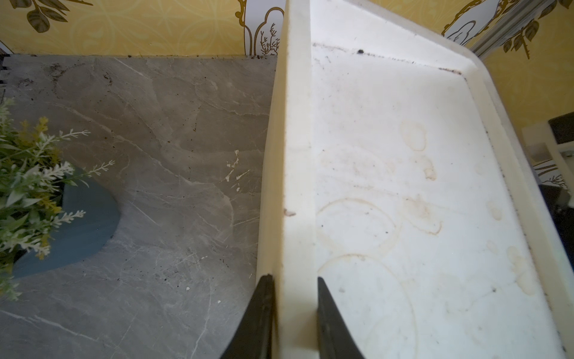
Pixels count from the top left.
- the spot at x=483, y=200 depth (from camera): 5.7 inches
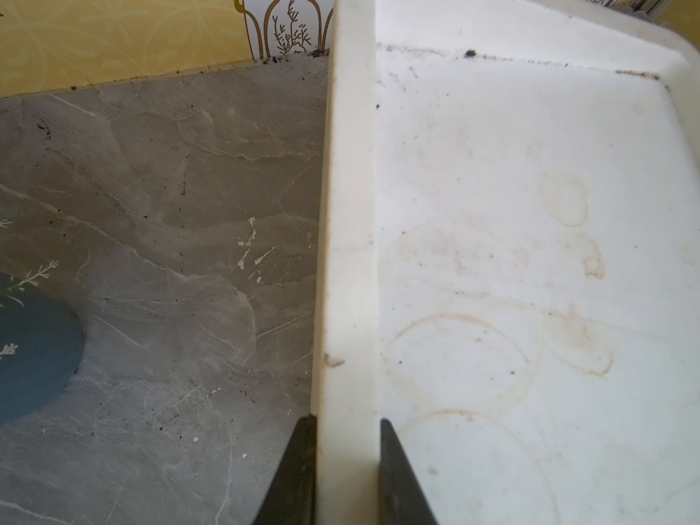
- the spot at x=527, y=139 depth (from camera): 5.8 inches
